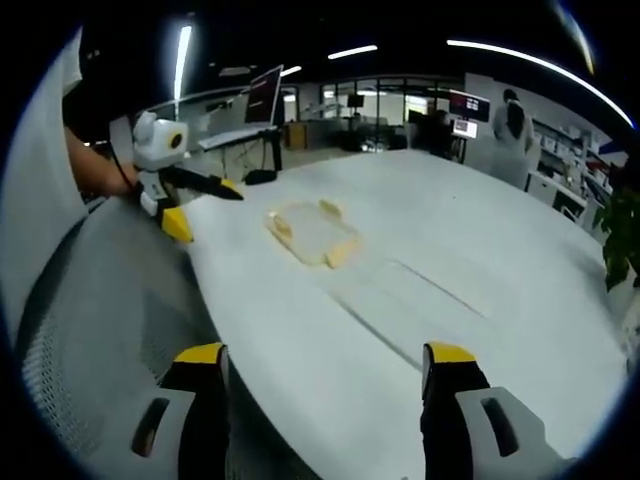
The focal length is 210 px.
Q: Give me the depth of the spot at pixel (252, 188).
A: 0.560 m.
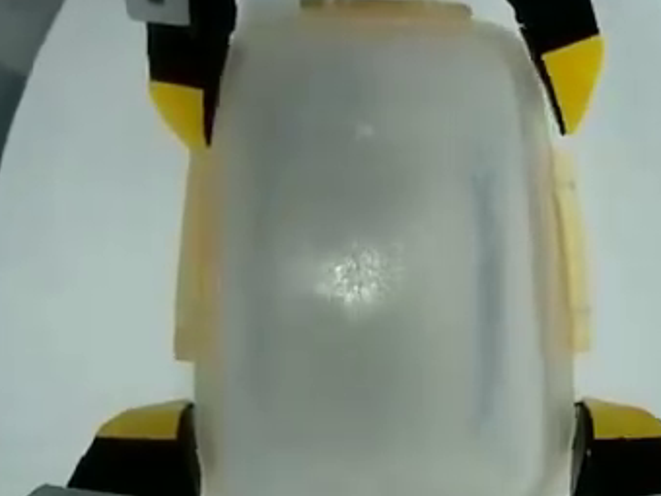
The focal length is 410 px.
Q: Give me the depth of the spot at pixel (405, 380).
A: 0.133 m.
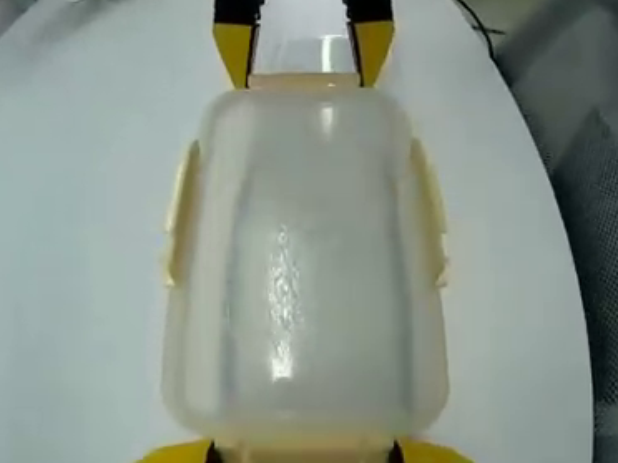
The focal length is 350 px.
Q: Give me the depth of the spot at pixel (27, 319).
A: 0.221 m.
